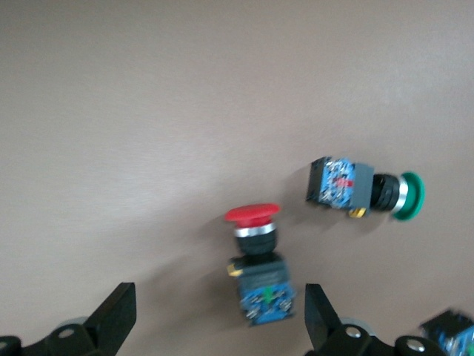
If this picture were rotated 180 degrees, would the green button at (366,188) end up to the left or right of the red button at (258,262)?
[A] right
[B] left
[B]
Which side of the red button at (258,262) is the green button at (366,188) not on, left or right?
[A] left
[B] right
[A]
